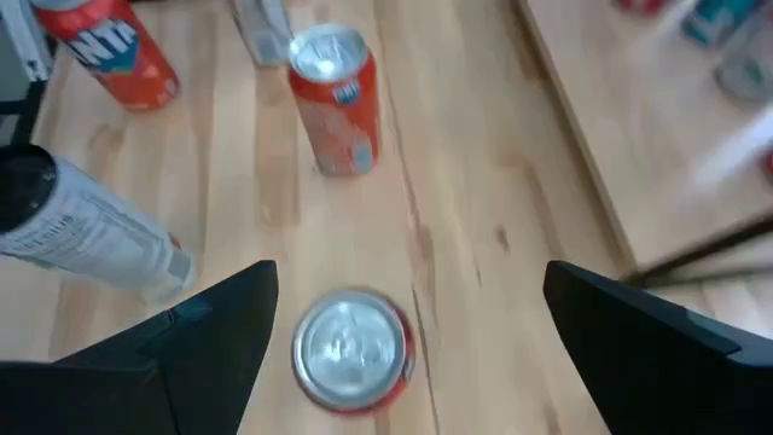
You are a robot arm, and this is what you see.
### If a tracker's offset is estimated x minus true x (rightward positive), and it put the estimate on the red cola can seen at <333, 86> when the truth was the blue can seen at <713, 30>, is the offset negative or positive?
Negative.

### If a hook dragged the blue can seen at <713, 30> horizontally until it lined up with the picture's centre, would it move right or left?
Left.

